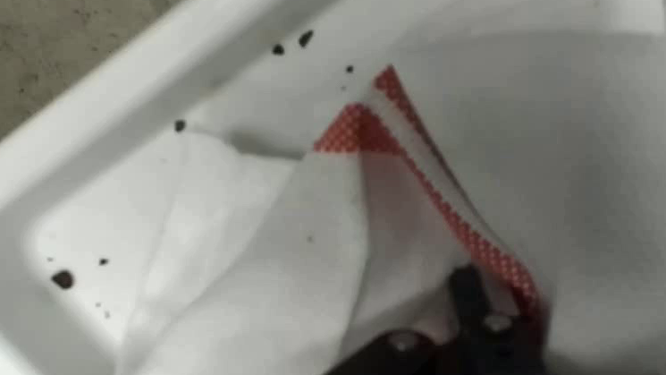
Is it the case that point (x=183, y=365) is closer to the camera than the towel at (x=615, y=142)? No.
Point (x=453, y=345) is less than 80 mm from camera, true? No.
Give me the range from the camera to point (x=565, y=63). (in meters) It's about 0.129 m away.
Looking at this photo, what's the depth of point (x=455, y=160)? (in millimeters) It's 148 mm away.
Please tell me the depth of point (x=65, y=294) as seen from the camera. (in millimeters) 196 mm or so.
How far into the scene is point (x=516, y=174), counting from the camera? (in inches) Roughly 5.4 in from the viewpoint.
